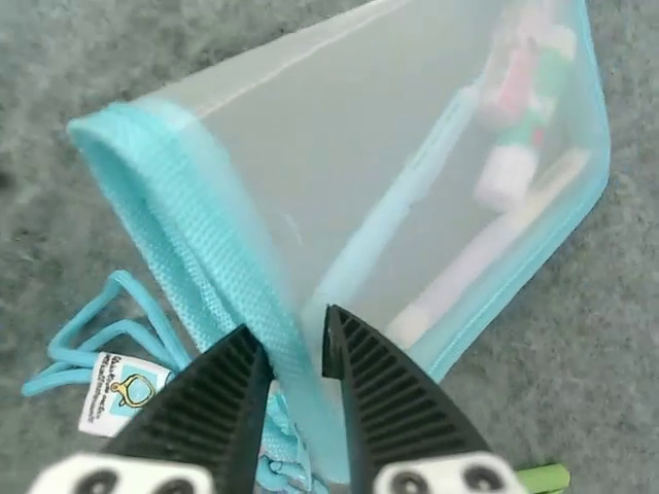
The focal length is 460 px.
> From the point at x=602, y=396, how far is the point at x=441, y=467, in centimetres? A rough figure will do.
About 22 centimeters
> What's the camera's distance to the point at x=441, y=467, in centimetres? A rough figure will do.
About 8 centimeters
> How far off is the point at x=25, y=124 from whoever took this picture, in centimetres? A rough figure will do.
About 19 centimeters
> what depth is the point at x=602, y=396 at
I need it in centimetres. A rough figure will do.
About 25 centimeters
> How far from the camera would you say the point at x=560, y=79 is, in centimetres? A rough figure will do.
About 22 centimeters
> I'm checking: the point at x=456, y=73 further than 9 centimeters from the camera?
Yes
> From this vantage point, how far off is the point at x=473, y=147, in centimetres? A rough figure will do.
About 21 centimeters
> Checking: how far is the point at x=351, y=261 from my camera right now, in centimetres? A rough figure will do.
About 19 centimeters
